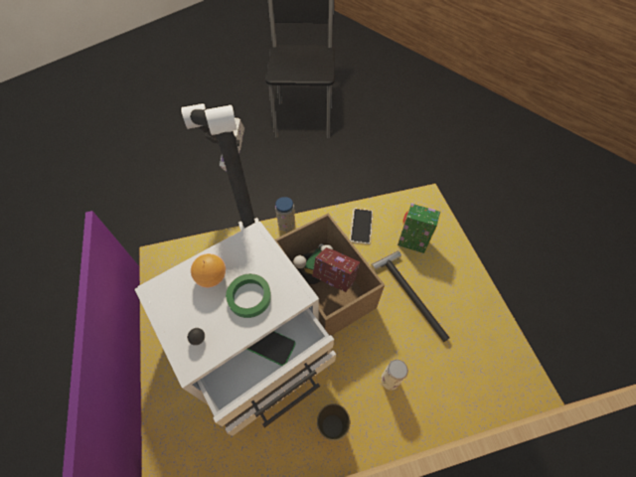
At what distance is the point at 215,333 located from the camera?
0.869 metres

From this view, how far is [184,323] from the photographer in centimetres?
88.3

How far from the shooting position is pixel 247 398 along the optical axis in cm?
80.9

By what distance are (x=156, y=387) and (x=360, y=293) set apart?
26.34 inches

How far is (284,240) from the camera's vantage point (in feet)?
3.801

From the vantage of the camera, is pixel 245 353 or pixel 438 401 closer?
pixel 245 353

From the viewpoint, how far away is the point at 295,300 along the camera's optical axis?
3.001 feet

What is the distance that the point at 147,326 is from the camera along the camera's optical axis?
1.160m

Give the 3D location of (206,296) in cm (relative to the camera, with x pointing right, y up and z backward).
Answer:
(-27.8, -14.5, -92.0)

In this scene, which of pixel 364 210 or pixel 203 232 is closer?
pixel 364 210

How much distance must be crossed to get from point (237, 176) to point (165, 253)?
0.484m

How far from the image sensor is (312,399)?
1044 mm

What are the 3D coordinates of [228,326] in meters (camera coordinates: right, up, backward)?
(-0.214, -0.209, -0.879)

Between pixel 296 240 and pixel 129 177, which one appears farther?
pixel 129 177

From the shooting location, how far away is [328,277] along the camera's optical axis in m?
1.091

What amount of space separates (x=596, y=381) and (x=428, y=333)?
1252mm

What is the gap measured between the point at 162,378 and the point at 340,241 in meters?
0.667
